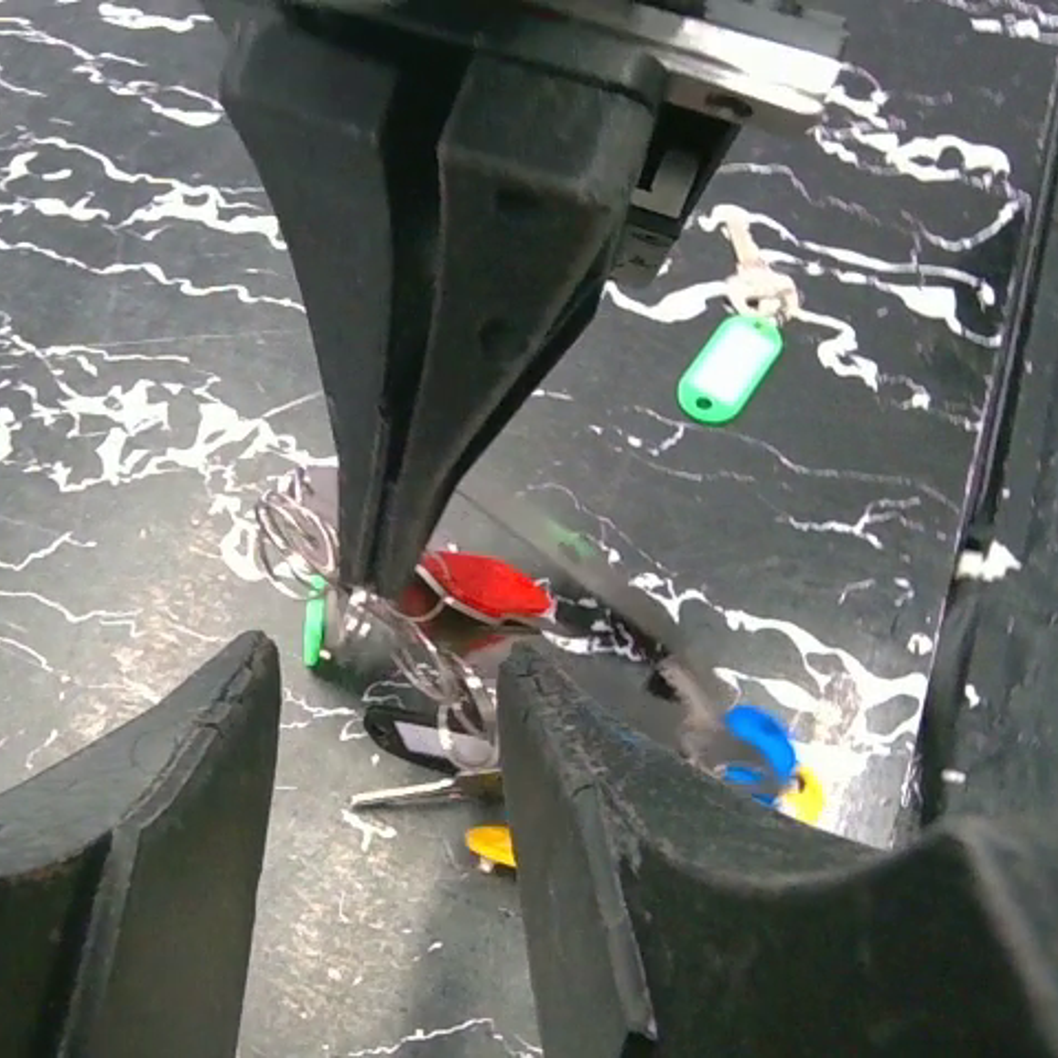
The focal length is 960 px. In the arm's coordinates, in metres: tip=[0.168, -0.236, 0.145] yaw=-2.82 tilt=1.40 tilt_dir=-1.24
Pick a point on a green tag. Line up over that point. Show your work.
Green tag: pixel (717, 384)
Going straight down, the gripper lands at: (424, 841)
Gap right in the image ~ 0.102 m
Gap up in the image ~ 0.148 m
Image right, in the arm's axes = (cos(yaw), sin(yaw)) = (cos(-2.82), sin(-2.82)) = (-0.949, -0.316)
Image up, in the arm's axes = (-sin(yaw), cos(yaw)) = (0.316, -0.949)
Move = gap right * image right + gap up * image up = 0.102 * (-0.949, -0.316) + 0.148 * (0.316, -0.949) = (-0.050, -0.173) m
New position = tip + move = (0.168, -0.236) + (-0.050, -0.173) = (0.118, -0.409) m
Distance to move = sqrt((-0.050)**2 + (-0.173)**2) = 0.180 m
Already lined up (within 0.02 m)? 0.180 >= 0.02, so no
